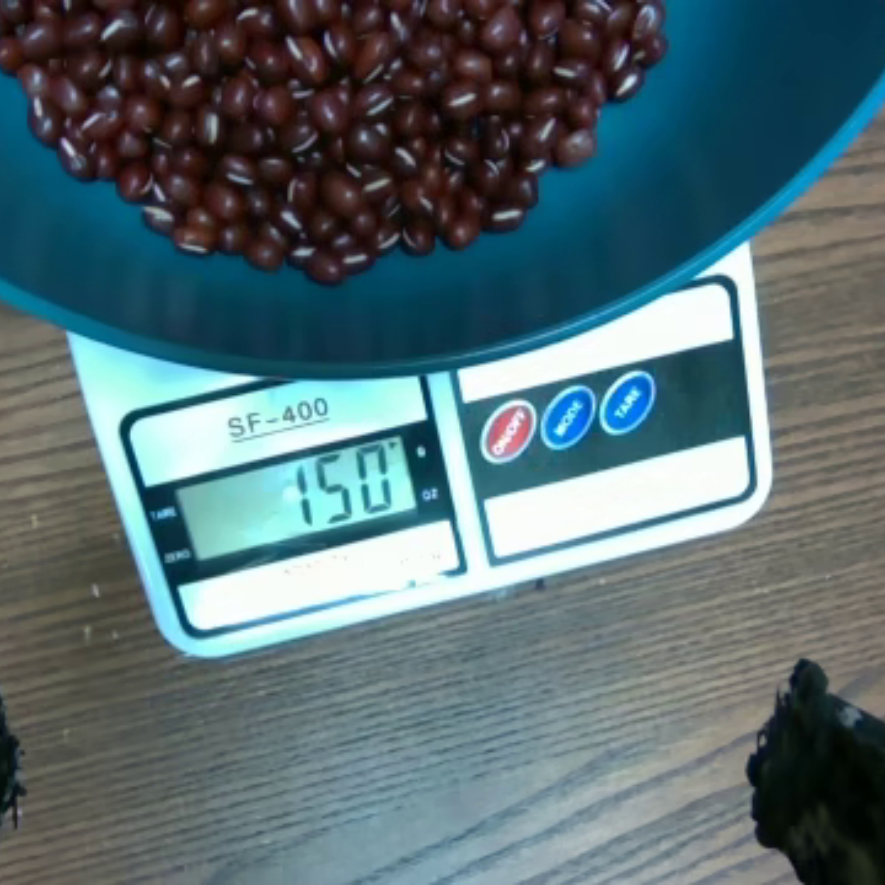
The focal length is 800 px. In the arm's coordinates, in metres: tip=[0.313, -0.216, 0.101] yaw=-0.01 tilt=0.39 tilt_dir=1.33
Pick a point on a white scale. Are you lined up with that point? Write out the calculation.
White scale: at (338, 502)
Going straight down, the gripper lands at: (364, 556)
Gap right in the picture ≈ -0.006 m
Gap up in the picture ≈ 0.014 m
Picture right, in the arm's axes = (cos(yaw), sin(yaw)) = (cos(-0.01), sin(-0.01)) = (1.000, -0.010)
Picture up, in the arm's axes = (-sin(yaw), cos(yaw)) = (0.010, 1.000)
Move = gap right × picture right + gap up × picture up = -0.006 × (1.000, -0.010) + 0.014 × (0.010, 1.000) = (-0.006, 0.014) m
Goal = tip + move = (0.313, -0.216) + (-0.006, 0.014) = (0.307, -0.202) m
Distance to move = √((-0.006)² + 0.014²) = 0.015 m
Lined up (within 0.02 m)? 0.015 < 0.02, so yes
